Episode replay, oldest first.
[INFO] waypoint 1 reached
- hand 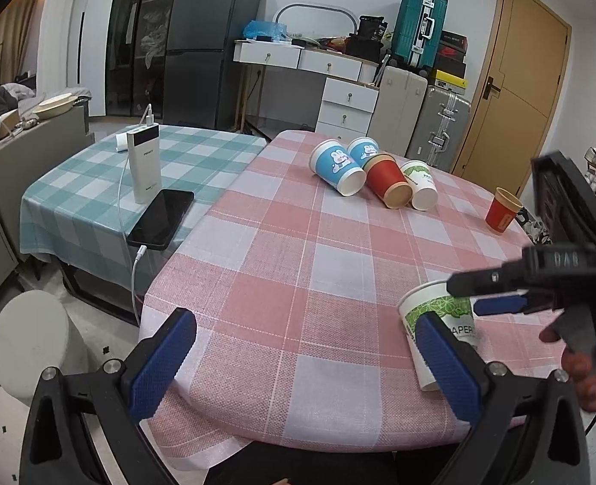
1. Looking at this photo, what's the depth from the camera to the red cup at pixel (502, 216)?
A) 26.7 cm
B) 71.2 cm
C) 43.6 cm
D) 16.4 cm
C) 43.6 cm
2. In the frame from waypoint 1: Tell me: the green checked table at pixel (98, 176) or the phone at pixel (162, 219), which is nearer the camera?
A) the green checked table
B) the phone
B) the phone
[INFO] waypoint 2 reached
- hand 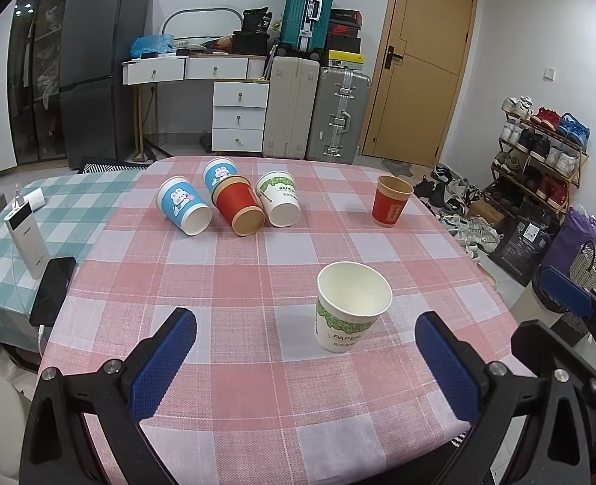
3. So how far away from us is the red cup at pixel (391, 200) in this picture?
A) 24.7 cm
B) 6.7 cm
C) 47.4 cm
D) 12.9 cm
C) 47.4 cm
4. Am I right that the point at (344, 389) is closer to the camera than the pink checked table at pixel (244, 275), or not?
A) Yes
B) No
A) Yes
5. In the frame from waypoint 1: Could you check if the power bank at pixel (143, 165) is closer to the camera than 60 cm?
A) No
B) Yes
B) Yes
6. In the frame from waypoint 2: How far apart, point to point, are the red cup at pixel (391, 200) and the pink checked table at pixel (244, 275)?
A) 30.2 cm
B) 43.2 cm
A) 30.2 cm
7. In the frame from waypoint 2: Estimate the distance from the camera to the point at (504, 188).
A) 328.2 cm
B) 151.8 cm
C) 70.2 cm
B) 151.8 cm
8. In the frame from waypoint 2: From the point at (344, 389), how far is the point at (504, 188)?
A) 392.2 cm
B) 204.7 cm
B) 204.7 cm
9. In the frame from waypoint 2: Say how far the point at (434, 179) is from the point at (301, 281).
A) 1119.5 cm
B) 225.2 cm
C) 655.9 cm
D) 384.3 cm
B) 225.2 cm
